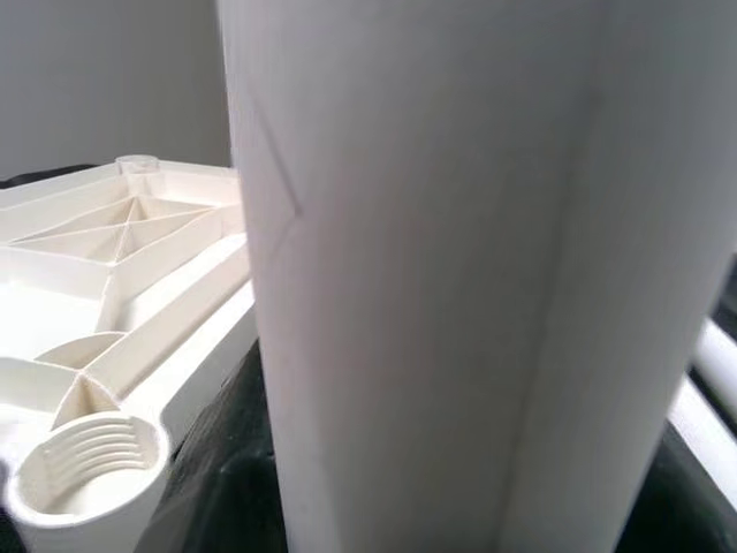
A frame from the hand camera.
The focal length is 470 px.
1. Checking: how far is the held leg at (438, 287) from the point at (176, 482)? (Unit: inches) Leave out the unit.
1.7
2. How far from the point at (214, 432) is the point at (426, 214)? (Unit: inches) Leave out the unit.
1.6
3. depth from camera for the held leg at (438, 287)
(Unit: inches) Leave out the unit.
1.9
